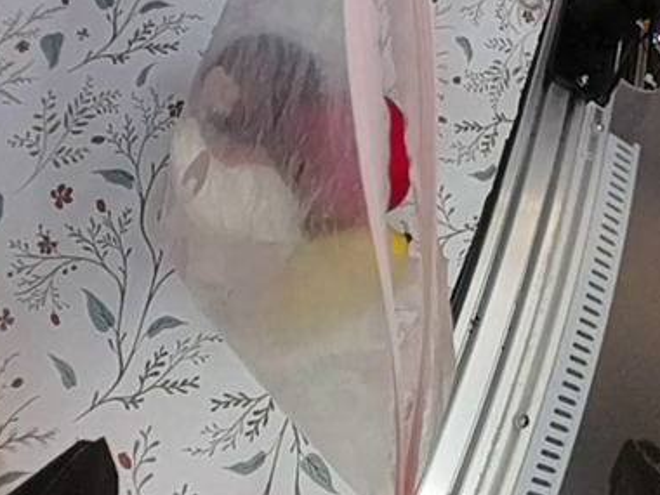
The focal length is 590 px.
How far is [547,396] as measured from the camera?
421mm

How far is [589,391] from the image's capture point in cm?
43.0

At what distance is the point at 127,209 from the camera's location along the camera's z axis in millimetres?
388

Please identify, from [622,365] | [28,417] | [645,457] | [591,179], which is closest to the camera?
[645,457]

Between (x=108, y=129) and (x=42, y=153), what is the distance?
0.169ft

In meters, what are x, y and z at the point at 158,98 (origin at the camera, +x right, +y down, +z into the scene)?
(-0.127, -0.107, 0.413)

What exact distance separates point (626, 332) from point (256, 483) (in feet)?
1.041

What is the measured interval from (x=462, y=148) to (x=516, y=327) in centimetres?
14.8

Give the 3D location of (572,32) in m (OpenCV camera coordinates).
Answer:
(0.234, -0.205, 0.512)

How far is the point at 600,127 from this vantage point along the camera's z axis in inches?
19.60

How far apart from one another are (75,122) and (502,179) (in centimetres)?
33.3

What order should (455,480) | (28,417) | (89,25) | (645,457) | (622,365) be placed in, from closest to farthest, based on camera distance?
(645,457) < (28,417) < (455,480) < (89,25) < (622,365)

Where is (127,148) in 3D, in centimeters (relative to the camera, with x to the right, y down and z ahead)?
(-14.3, -6.7, 39.8)

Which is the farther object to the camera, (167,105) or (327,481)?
(167,105)

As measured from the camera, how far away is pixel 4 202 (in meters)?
0.367

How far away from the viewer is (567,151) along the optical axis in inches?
19.09

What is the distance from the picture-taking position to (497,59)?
494 millimetres

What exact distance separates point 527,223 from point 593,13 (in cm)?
22.5

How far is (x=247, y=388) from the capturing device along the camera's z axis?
1.236 feet

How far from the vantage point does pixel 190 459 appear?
35.6 cm

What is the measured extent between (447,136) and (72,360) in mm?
324

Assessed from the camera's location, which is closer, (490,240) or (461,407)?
(461,407)

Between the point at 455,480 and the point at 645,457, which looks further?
the point at 455,480
